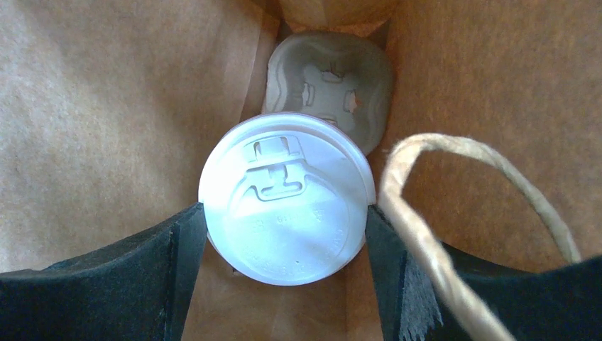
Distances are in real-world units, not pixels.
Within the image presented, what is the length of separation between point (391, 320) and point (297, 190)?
2.60 inches

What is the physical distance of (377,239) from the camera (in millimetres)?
122

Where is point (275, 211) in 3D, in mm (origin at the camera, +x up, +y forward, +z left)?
(-18, 144, 12)

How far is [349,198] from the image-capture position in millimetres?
142

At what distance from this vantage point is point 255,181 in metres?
0.142

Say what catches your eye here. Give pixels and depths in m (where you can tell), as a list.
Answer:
- cup tray (328, 78)
- capped cup (286, 206): 0.144 m

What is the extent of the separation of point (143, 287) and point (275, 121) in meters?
0.082

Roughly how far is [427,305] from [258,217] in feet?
0.283

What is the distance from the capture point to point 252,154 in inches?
5.49

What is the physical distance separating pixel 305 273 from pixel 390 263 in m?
0.058

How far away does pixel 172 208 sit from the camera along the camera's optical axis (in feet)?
0.602

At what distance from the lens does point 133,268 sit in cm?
7.8

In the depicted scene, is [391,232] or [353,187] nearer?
[391,232]

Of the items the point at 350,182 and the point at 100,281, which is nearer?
the point at 100,281

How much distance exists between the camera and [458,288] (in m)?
0.061

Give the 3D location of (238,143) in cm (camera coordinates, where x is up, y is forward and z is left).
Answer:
(1.3, 13.7, 2.8)

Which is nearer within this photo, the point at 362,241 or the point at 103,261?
the point at 103,261

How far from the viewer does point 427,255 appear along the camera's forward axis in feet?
0.272
